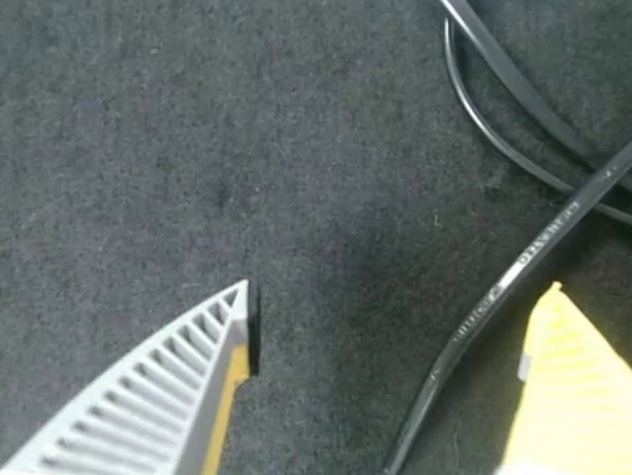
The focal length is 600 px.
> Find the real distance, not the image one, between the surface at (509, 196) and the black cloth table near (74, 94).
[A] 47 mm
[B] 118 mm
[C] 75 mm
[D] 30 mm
B
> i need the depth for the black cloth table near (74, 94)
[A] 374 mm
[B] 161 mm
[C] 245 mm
B
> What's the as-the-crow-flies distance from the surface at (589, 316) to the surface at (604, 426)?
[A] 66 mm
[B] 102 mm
A
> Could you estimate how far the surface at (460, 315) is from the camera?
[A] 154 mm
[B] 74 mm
A
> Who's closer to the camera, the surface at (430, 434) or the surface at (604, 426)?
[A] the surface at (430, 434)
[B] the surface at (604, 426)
B
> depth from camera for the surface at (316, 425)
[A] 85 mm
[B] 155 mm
B
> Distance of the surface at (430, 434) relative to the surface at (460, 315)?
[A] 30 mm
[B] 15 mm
A
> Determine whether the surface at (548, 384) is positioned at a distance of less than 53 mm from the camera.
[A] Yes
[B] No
B
